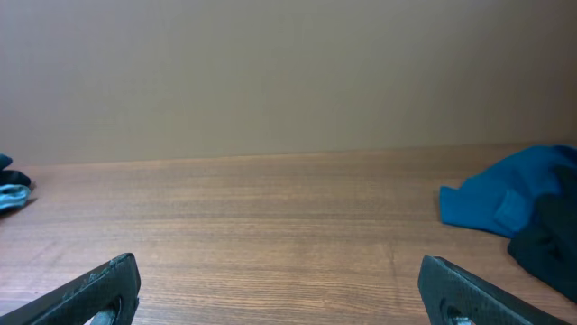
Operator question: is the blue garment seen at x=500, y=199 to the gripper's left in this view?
no
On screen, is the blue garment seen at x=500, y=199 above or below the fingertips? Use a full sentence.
The blue garment seen at x=500, y=199 appears above the fingertips in the shot.
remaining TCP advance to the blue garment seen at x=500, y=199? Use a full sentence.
In the gripper's forward direction, the gap from the tips to the blue garment seen at x=500, y=199 measures 27.3 centimeters.
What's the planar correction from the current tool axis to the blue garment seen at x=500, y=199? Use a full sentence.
The sideways and vertical offset from the gripper's axis to the blue garment seen at x=500, y=199 is 29.5 centimeters right and 14.2 centimeters down.
